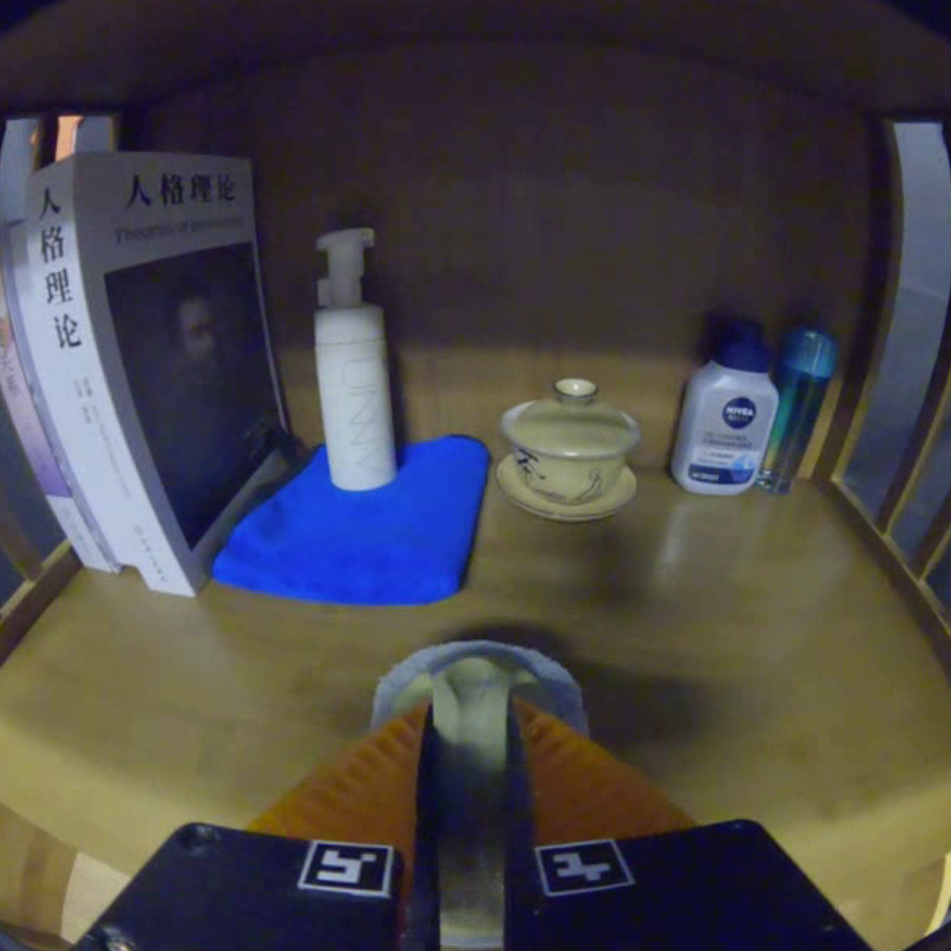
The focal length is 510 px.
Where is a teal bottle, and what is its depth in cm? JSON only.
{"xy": [798, 404], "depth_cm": 28.7}
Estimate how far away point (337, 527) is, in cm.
25.9
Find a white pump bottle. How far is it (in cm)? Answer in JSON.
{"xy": [355, 364], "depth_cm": 28.1}
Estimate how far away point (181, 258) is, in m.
0.201
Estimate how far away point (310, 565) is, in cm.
24.1
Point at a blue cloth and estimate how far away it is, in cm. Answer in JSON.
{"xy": [369, 538], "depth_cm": 24.8}
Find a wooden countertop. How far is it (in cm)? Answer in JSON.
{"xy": [749, 641], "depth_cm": 21.0}
